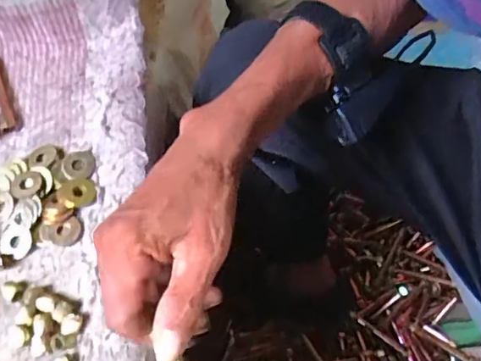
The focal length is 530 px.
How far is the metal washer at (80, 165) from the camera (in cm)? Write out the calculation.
Edges: (60, 165), (96, 165)
True size ≈ 2.9 cm
Size in pixels = 96 − 60 = 36 px
Distance from the camera = focal length × true size ÷ size in pixels = 530 × 2.9 ÷ 36 = 42.7 cm
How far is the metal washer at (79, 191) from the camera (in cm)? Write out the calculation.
Edges: (57, 193), (97, 193)
True size ≈ 3.1 cm
Size in pixels = 97 − 57 = 40 px
Distance from the camera = focal length × true size ÷ size in pixels = 530 × 3.1 ÷ 40 = 41.1 cm
